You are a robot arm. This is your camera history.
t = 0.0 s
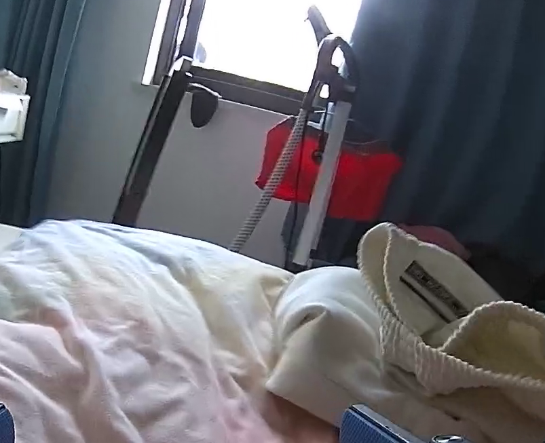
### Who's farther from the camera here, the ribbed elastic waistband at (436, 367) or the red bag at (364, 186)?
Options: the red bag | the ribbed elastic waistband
the red bag

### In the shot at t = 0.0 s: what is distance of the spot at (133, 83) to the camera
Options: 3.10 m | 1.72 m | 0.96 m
1.72 m

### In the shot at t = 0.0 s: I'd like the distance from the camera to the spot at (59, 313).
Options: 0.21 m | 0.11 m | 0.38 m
0.38 m

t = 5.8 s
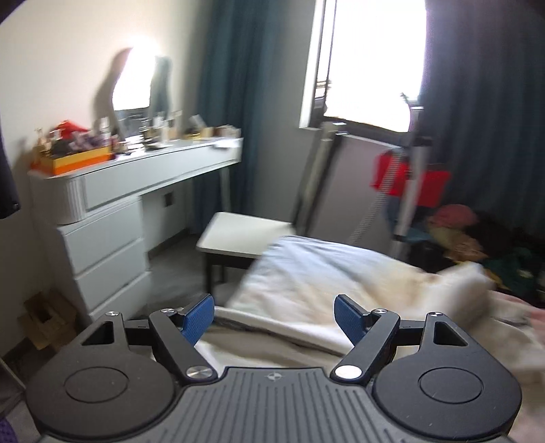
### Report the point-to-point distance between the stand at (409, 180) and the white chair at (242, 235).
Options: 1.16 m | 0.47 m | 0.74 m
0.74 m

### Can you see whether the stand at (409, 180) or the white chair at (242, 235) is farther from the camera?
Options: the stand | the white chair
the white chair

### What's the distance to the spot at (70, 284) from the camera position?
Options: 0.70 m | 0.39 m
0.70 m

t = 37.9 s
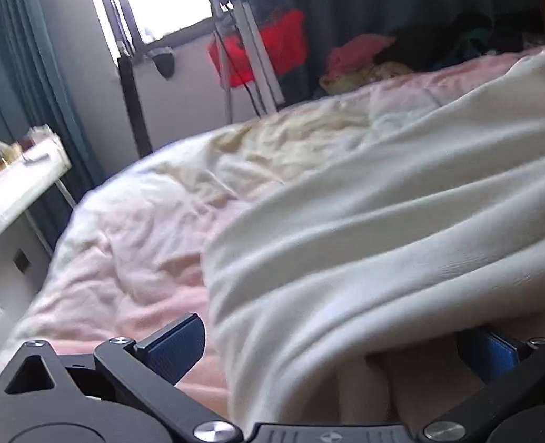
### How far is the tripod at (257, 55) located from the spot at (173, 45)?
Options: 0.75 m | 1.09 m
0.75 m

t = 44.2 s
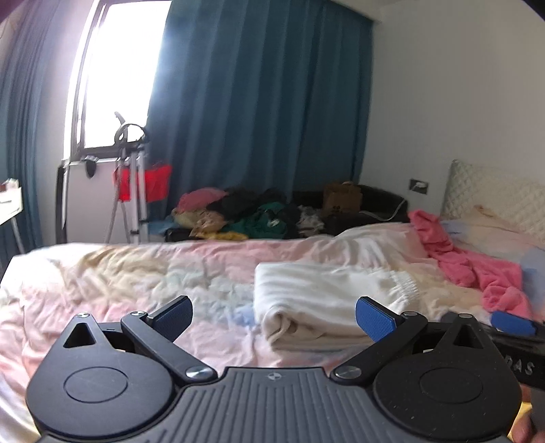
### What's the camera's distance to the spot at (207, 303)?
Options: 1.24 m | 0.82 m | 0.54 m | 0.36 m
0.54 m

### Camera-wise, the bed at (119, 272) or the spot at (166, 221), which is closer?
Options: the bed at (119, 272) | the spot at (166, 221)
the bed at (119, 272)

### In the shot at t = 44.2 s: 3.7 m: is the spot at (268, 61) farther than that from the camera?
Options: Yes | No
No

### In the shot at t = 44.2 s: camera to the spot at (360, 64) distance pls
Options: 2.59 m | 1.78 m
1.78 m

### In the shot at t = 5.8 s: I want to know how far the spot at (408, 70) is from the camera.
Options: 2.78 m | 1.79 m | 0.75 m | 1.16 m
1.16 m

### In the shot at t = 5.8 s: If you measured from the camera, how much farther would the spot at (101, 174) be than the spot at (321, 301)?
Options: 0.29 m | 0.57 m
0.29 m

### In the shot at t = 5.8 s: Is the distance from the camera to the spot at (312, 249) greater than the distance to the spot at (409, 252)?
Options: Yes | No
No

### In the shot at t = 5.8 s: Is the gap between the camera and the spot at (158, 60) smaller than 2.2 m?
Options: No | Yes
Yes

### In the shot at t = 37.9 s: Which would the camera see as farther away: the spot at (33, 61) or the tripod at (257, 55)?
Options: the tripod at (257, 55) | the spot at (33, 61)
the spot at (33, 61)

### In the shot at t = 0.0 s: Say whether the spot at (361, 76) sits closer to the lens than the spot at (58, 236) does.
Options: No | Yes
No

